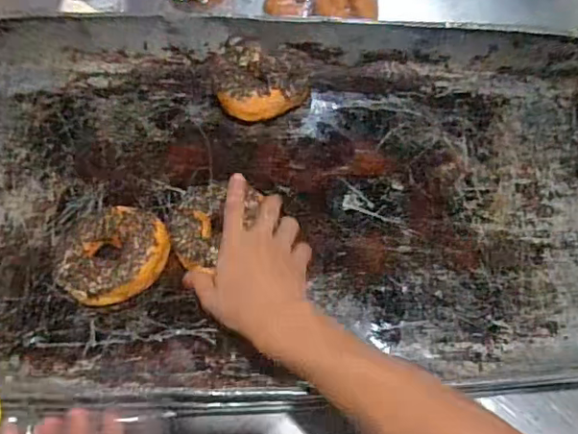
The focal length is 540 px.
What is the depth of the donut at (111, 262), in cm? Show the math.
Edge pixels: (56, 256), (169, 256)
Physical size ≈ 10.4 cm
Size in the image = 169 - 56 = 113 px
Distance from the camera = focal length · physical size / size in the image = 540 · 10.4 / 113 = 49.7 cm
